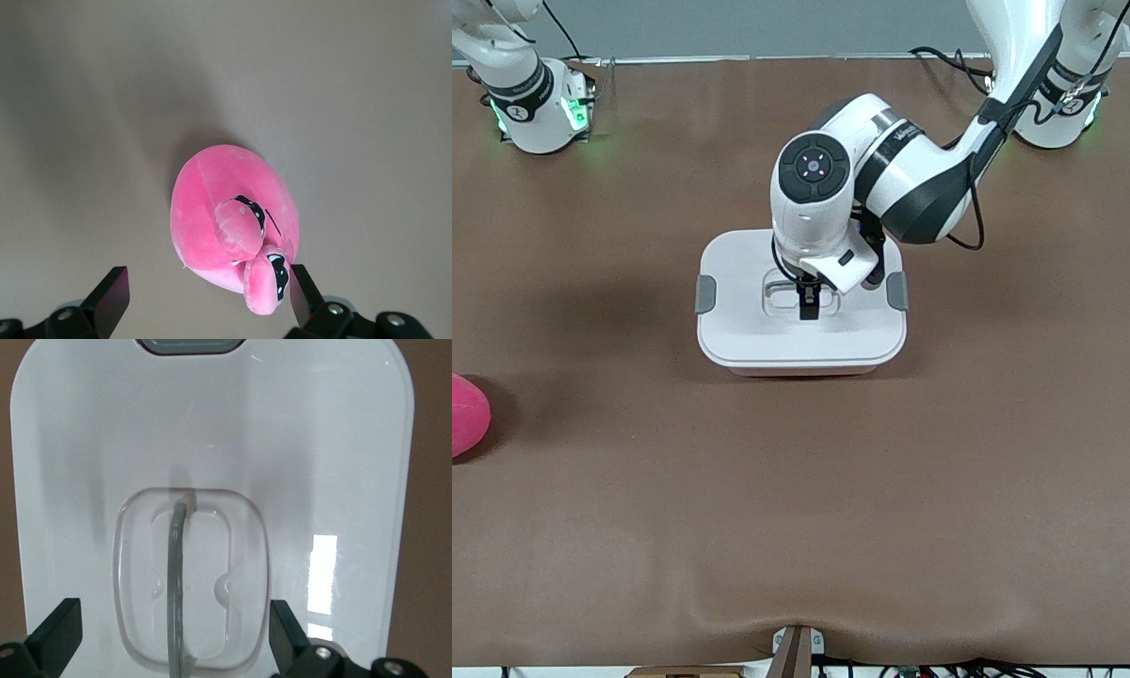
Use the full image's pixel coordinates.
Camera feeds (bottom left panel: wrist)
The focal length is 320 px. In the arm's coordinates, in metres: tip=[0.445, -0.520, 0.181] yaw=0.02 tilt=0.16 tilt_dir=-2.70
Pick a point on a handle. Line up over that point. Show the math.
Handle: pixel (176, 584)
Where the gripper would land: (178, 608)
Gap right in the image ≈ -0.001 m
Gap up in the image ≈ 0.013 m
Image right, in the arm's axes = (cos(yaw), sin(yaw)) = (cos(0.02), sin(0.02)) = (1.000, 0.020)
Image up, in the arm's axes = (-sin(yaw), cos(yaw)) = (-0.020, 1.000)
Move = gap right × image right + gap up × image up = -0.001 × (1.000, 0.020) + 0.013 × (-0.020, 1.000) = (-0.001, 0.013) m
Target = tip + move = (0.445, -0.520) + (-0.001, 0.013) = (0.444, -0.507) m
Length of the move = √((-0.001)² + 0.013²) = 0.013 m
Lined up to begin with (within 0.02 m)? 0.013 < 0.02, so yes
